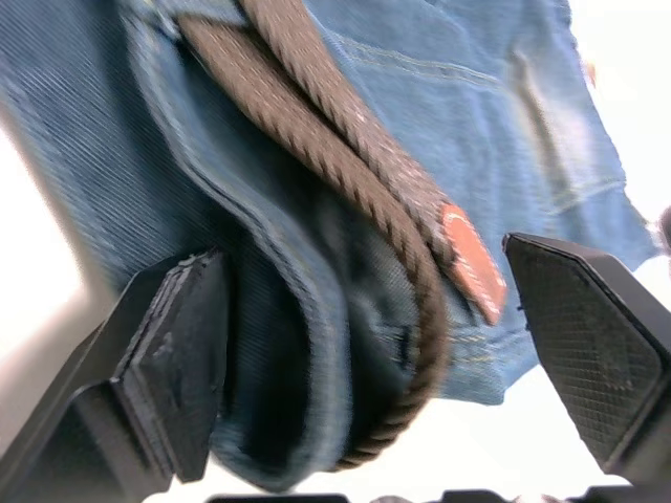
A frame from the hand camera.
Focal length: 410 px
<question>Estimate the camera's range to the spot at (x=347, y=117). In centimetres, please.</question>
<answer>It's roughly 9.1 cm from the lens.</answer>
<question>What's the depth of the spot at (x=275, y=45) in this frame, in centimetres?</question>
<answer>The camera is 9.2 cm from the spot at (x=275, y=45).</answer>
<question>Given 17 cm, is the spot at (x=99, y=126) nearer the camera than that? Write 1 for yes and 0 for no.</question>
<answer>1</answer>
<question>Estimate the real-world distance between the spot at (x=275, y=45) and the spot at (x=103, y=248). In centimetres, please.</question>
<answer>It comes to 5.8 cm.</answer>
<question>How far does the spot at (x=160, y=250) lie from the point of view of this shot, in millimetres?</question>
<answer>The spot at (x=160, y=250) sits about 88 mm away.</answer>
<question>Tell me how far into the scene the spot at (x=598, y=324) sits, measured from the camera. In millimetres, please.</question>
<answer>Approximately 68 mm.</answer>
